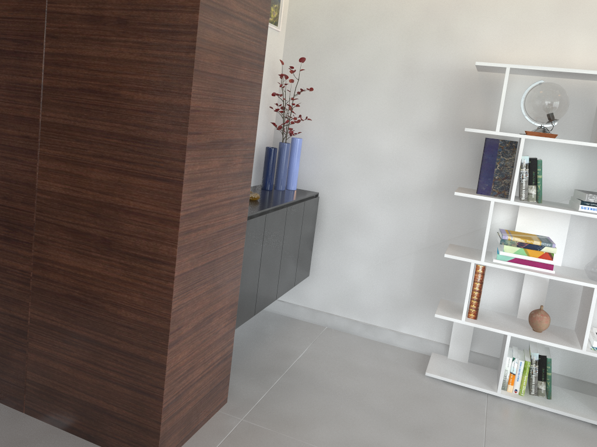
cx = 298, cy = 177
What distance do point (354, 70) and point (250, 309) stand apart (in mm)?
1649

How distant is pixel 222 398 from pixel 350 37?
2260 mm

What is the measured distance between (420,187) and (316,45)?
116 centimetres

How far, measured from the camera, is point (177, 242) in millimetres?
1880

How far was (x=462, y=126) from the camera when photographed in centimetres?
312

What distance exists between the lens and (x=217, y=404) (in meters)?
2.41

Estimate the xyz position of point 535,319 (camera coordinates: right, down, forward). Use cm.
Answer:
(131, 78, 284)

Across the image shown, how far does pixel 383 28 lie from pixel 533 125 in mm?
1075

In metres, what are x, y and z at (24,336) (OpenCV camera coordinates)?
(-1.17, 0.68, 2.20)

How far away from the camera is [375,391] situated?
278 centimetres

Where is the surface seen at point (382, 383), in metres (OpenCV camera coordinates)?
(0.47, 1.15, 2.87)

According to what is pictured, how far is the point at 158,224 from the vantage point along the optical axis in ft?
6.25

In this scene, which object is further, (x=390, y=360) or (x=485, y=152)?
(x=390, y=360)

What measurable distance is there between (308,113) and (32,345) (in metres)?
2.10

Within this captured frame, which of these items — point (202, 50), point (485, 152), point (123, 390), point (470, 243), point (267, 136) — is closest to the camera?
point (202, 50)

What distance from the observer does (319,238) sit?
138 inches

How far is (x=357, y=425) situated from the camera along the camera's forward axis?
2.45 metres

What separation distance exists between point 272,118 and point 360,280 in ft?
4.08

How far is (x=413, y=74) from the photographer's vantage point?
10.5 ft

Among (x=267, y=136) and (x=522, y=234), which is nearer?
(x=522, y=234)

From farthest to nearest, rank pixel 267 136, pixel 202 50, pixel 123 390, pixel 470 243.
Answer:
pixel 267 136 > pixel 470 243 > pixel 123 390 > pixel 202 50

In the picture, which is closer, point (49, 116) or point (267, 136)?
point (49, 116)

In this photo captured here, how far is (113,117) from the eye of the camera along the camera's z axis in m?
1.94
